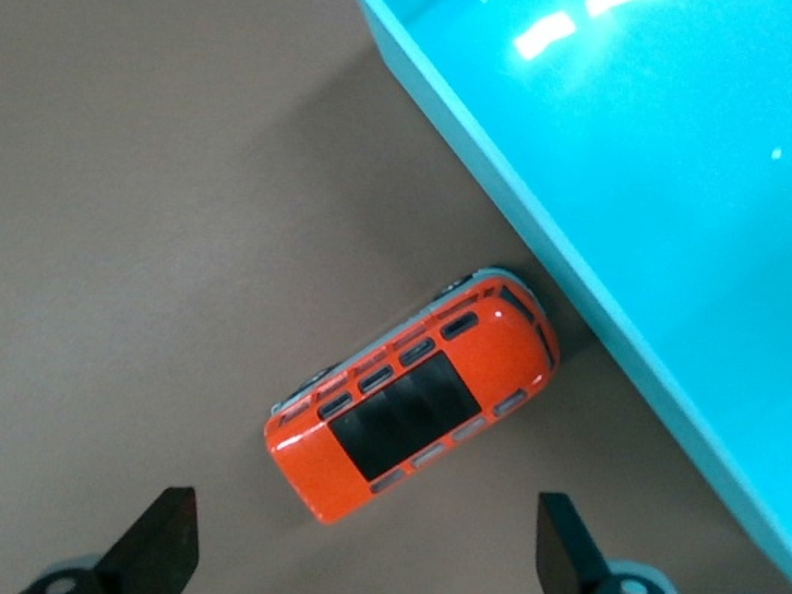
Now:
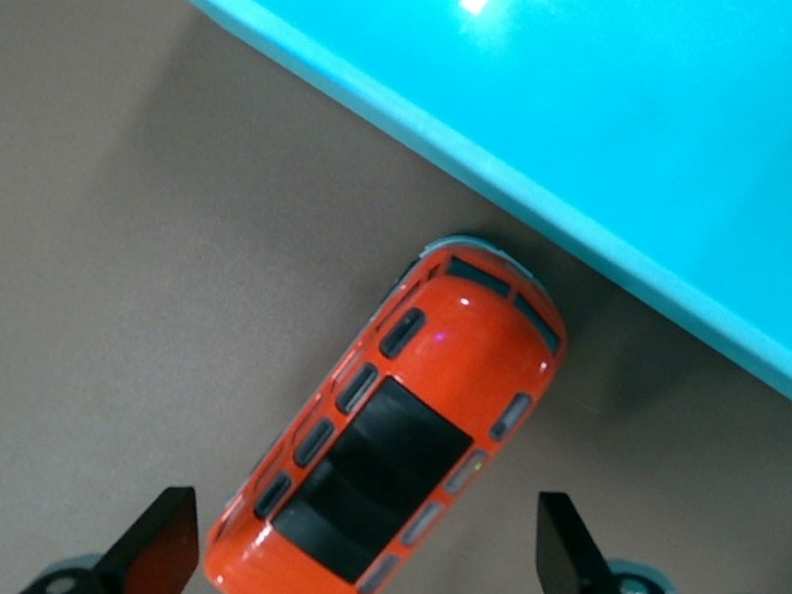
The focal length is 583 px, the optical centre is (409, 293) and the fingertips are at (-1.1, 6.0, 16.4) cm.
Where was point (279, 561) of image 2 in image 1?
[324, 450]
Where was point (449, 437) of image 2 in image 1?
[467, 403]
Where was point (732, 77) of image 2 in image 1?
[722, 222]
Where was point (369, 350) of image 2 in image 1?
[432, 329]
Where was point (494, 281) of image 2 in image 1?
[525, 310]
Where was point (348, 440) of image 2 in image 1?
[400, 384]
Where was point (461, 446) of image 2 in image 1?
[472, 411]
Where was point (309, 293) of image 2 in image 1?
[380, 274]
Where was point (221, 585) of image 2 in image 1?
[275, 455]
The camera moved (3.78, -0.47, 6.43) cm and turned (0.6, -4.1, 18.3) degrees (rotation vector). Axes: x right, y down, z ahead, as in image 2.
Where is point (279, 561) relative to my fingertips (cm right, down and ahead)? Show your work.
In image 1: (324, 450)
Lens distortion: small
Without the rotation = (324, 450) rotated by (-0.6, 4.1, -18.3) degrees = (420, 468)
Parallax in x = 420 - 279 = 141 px
Pixels from centre = 420 - 409 = 11 px
Depth = (focal length * move right - pixels from centre * move ahead) / parallax = (583 * 3.78 - 11 * 6.43) / 141 = (2203.74 - 70.73) / 141 = 2133.01 / 141 = 15.1 cm
Right of the camera = (x - centre x) * depth / focal length = (279 - 409) * 15.1 / 583 = -3.4 cm
Down from the camera = (y - centre y) * depth / focal length = (561 - 293) * 15.1 / 583 = 6.9 cm
Offset = (right, down, depth) - fingertips = (-3.4, 6.9, 15.1) - (-1.1, 6.0, 16.4) = (-2.3, 0.9, -1.3) cm
Between the fingers? maybe
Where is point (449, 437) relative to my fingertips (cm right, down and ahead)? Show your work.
In image 1: (467, 403)
Lens distortion: small
Without the rotation = (467, 403) rotated by (-0.6, 4.1, -18.3) degrees = (542, 380)
Parallax in x = 542 - 449 = 93 px
Pixels from centre = 542 - 409 = 133 px
Depth = (focal length * move right - pixels from centre * move ahead) / parallax = (583 * 3.78 - 133 * 6.43) / 93 = (2203.74 - 855.19) / 93 = 1348.55 / 93 = 14.5 cm
Right of the camera = (x - centre x) * depth / focal length = (449 - 409) * 14.5 / 583 = 1.0 cm
Down from the camera = (y - centre y) * depth / focal length = (437 - 293) * 14.5 / 583 = 3.6 cm
Offset = (right, down, depth) - fingertips = (1.0, 3.6, 14.5) - (-1.1, 6.0, 16.4) = (2.1, -2.4, -1.9) cm
Between the fingers? no
